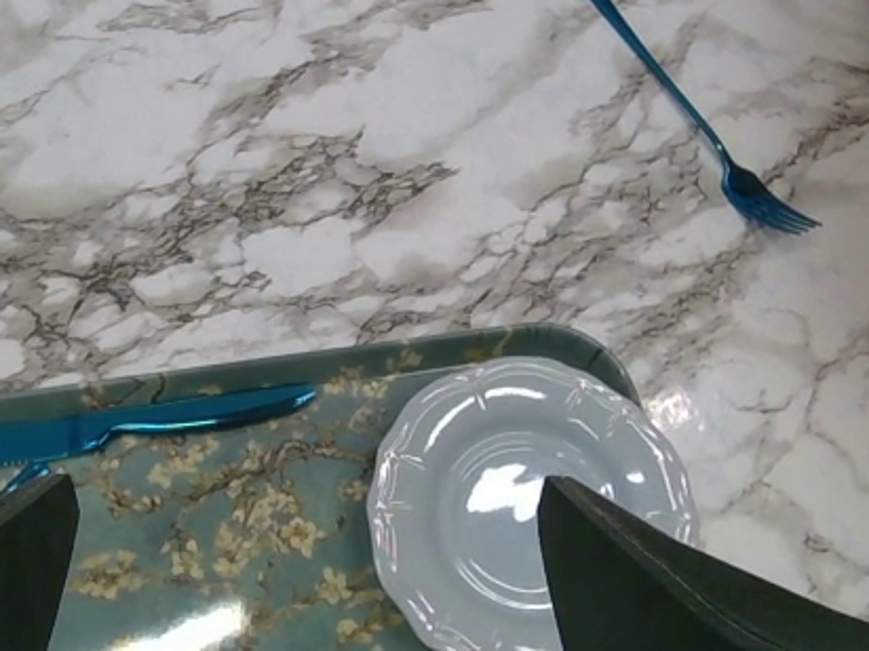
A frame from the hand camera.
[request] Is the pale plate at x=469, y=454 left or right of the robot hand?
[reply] Going by the photo, right.
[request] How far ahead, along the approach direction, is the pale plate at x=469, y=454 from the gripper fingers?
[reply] Around 0.140 m to go.
